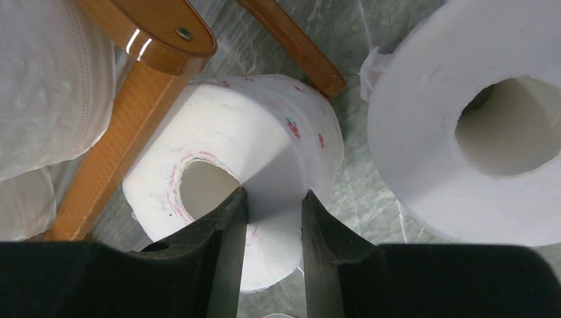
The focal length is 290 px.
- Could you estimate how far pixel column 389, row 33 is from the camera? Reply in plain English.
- In this image, the depth of pixel column 389, row 33 is roughly 8.5 in.
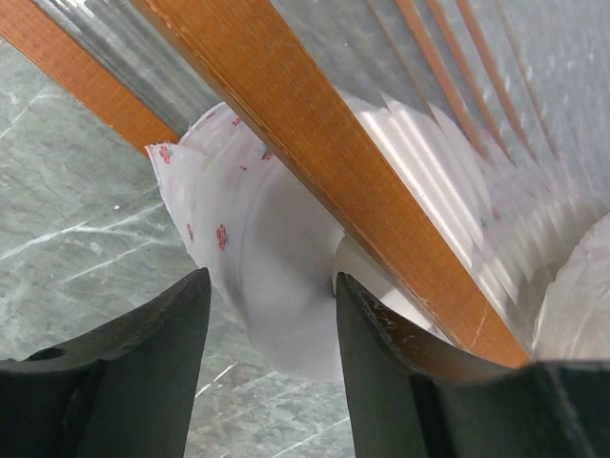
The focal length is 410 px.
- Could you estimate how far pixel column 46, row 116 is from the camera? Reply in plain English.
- In this image, the depth of pixel column 46, row 116 is roughly 8.2 in.
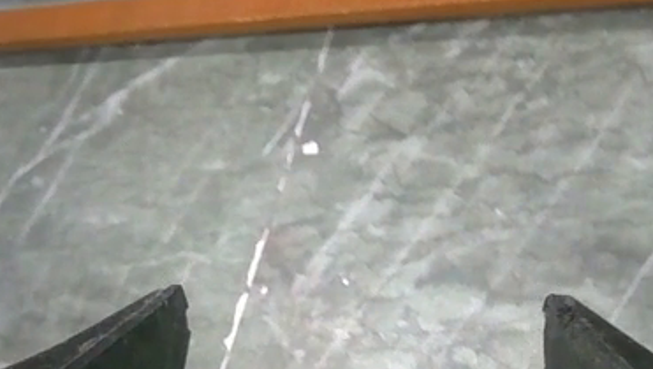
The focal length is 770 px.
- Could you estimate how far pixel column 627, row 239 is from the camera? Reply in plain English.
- In this image, the depth of pixel column 627, row 239 is roughly 9.6 in.
